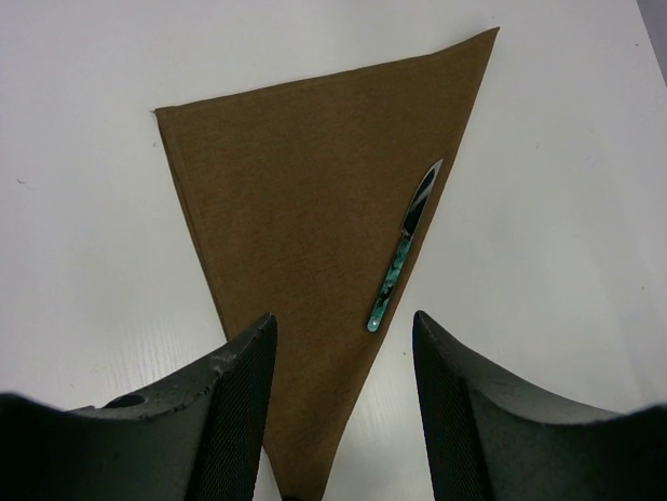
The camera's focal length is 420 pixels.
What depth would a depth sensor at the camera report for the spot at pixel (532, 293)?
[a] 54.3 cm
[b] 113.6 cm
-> a
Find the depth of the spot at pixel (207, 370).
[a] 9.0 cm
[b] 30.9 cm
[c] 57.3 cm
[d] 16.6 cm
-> a
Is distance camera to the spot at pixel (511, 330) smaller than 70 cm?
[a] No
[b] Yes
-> b
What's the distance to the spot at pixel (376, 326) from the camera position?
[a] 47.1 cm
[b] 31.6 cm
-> a
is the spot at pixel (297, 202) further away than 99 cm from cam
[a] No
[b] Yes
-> a
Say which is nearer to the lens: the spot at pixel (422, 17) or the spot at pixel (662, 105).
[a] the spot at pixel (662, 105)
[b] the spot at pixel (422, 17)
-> b
